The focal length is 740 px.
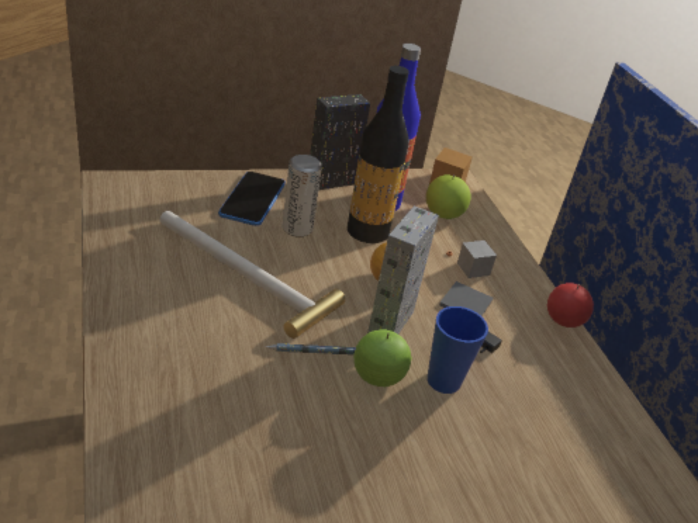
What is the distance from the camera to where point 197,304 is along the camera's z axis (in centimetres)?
109.3

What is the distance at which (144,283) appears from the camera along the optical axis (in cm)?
111.4

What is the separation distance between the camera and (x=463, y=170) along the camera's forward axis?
1422mm

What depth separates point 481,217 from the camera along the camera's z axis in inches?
55.21

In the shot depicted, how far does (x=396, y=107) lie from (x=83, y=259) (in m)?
0.528

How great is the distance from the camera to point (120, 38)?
4.710ft

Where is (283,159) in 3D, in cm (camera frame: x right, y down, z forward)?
(-14.8, -23.1, 169.2)

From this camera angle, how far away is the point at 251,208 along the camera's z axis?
1.296m

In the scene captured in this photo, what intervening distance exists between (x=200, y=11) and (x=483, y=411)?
0.938 m

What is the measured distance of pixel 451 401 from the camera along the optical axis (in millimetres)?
1008

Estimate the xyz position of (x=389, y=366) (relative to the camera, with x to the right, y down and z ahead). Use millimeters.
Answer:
(53, 138, 967)

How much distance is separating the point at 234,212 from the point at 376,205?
0.246 meters

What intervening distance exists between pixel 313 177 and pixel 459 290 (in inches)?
11.75

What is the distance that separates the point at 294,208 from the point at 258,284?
162 mm

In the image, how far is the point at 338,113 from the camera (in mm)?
1306

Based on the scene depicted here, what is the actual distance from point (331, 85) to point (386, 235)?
0.476 metres

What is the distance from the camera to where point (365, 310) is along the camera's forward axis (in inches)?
44.74

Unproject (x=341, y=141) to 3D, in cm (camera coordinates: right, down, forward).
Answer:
(-1.4, -21.8, 134.7)
